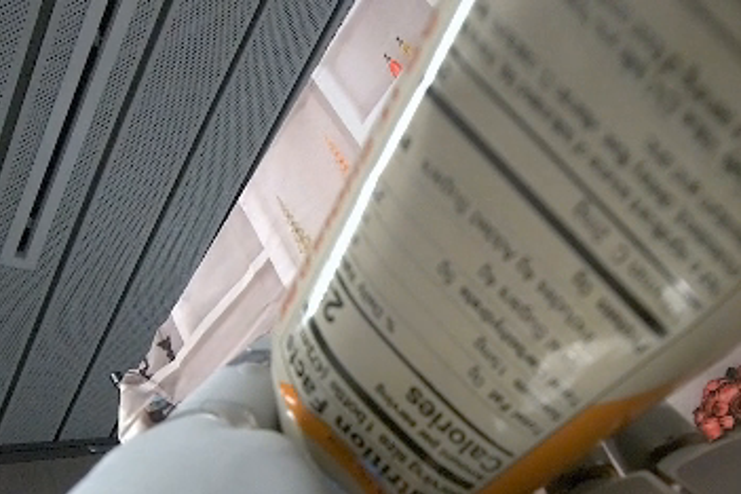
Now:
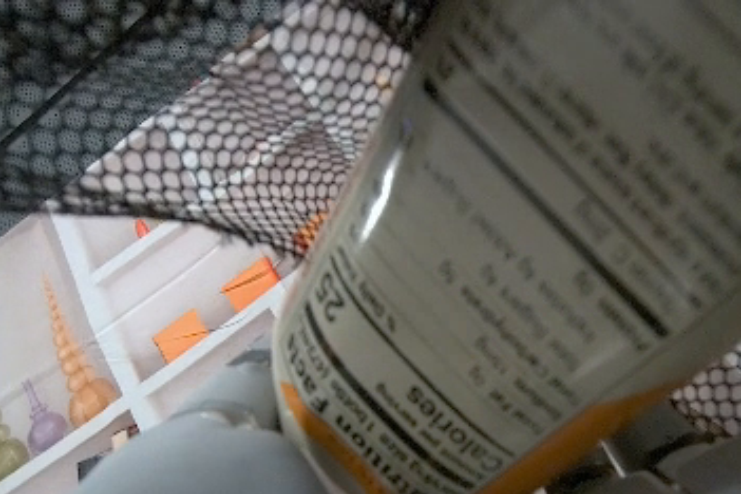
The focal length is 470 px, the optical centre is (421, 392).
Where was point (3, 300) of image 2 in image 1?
[301, 168]
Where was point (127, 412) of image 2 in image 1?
hidden
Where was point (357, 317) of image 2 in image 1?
moved
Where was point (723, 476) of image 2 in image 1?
on the gripper
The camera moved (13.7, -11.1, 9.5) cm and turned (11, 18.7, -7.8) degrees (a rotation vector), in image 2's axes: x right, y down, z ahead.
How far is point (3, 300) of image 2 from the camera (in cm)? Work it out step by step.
In image 1: (301, 168)
Lens distortion: small, but non-square pixels can throw off triangulation
Estimated depth ≈ 57.3 cm
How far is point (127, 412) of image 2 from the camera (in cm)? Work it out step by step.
In image 1: hidden, so can't triangulate
Estimated depth ≈ 51.2 cm
